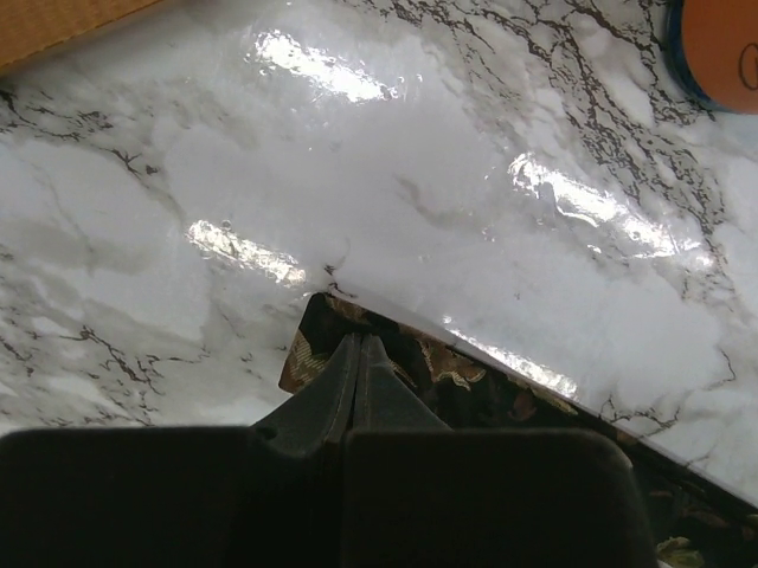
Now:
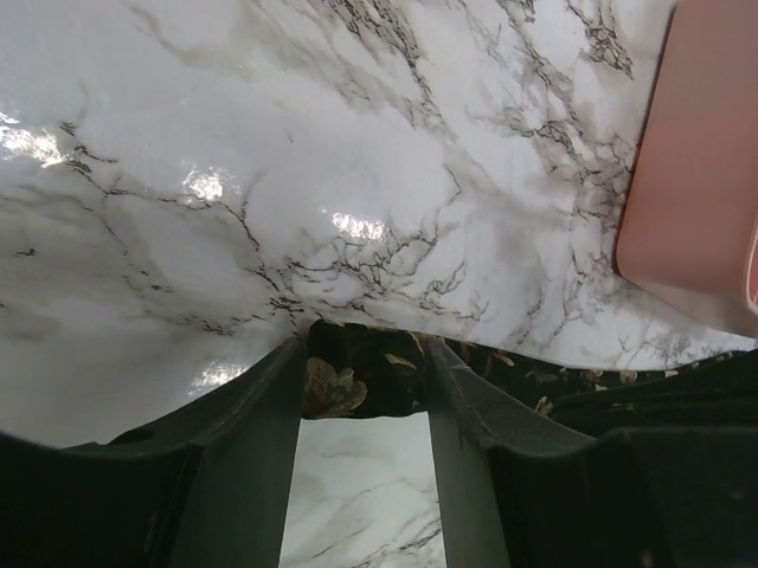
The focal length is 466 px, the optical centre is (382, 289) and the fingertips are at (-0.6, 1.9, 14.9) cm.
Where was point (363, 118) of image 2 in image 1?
[612, 285]
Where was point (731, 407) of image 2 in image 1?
out of view
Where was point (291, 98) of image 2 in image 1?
[530, 260]
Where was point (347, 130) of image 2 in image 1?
[587, 295]
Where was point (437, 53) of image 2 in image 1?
[752, 218]
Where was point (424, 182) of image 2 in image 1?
[678, 360]
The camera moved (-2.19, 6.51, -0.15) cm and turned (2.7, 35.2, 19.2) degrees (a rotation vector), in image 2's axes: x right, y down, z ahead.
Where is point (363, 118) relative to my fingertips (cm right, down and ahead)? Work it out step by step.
Same point in image 1: (612, 285)
Lens distortion: small
Without the rotation = (612, 285) rotated by (-2.7, -35.2, -19.2) degrees = (305, 284)
Disparity in y = 284 - 118 = 166 px
Pixels from centre = 284 - 289 = -5 px
Depth = (focal length × move down - pixels from centre × move ahead) / disparity = (466 × 6.51 - (-5) × (-0.15)) / 166 = (3033.66 - 0.75) / 166 = 3032.91 / 166 = 18.3 cm
Right of the camera = (x - centre x) × depth / focal length = (363 - 382) × 18.3 / 466 = -0.7 cm
Down from the camera = (y - centre y) × depth / focal length = (118 - 289) × 18.3 / 466 = -6.7 cm
From the fingertips = (right, down, depth) - fingertips = (-0.7, -6.7, 18.3) - (-0.6, 1.9, 14.9) = (-0.1, -8.6, 3.4) cm
Would the fingertips close on that exact spot? no
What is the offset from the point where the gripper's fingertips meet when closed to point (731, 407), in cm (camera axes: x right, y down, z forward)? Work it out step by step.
Same point in image 1: out of view, so can't triangulate
Estimated depth ≈ 14.5 cm
Right of the camera = (x - centre x) × depth / focal length = (731 - 382) × 14.5 / 466 = 10.9 cm
Down from the camera = (y - centre y) × depth / focal length = (407 - 289) × 14.5 / 466 = 3.7 cm
From the fingertips = (right, down, depth) - fingertips = (10.9, 3.7, 14.5) - (-0.6, 1.9, 14.9) = (11.5, 1.8, -0.4) cm
Would the fingertips close on that exact spot? no
